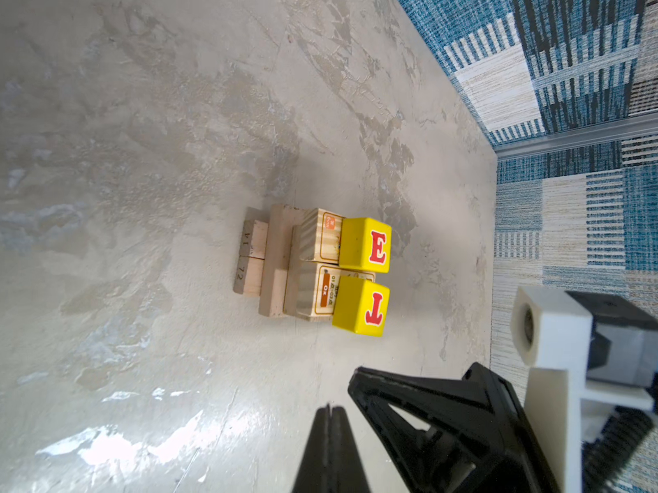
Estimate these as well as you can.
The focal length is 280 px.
Between the point at (282, 426) and the point at (19, 276), the one lying at greater depth is the point at (282, 426).
The depth of the point at (464, 321) is 22.0 inches.
The Euclidean distance from the point at (464, 321) to the point at (19, 276) measures 24.0 inches.
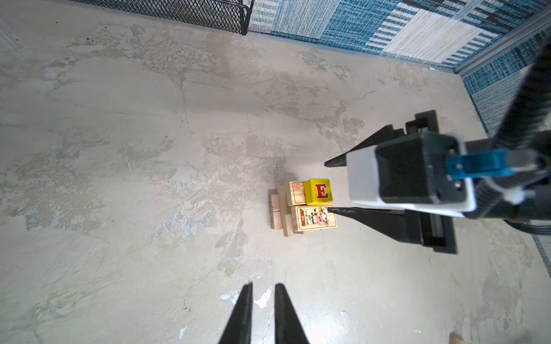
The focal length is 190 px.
Between the point at (256, 261) and the point at (351, 154), the one lying at greater depth is the point at (256, 261).
The depth of the point at (174, 298) is 9.6 inches.
The Euclidean distance from the point at (113, 233) to the point at (351, 154) measures 11.4 inches.
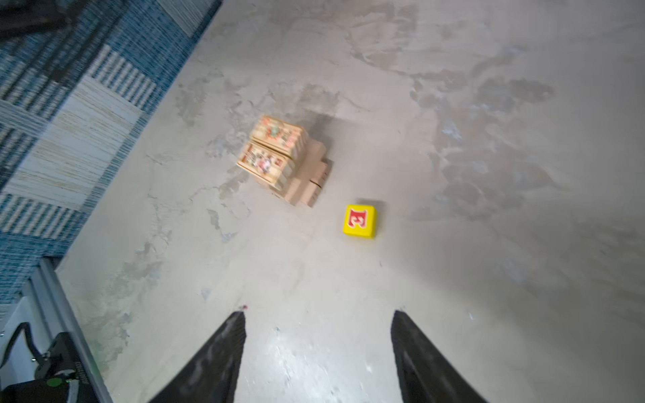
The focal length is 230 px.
Between the point at (203, 360) and the point at (468, 88), the one lying at greater depth is the point at (468, 88).
The depth of the point at (317, 51) is 14.0 inches.
The Euclidean distance from the point at (468, 88) to the point at (561, 272) measures 7.1 inches.
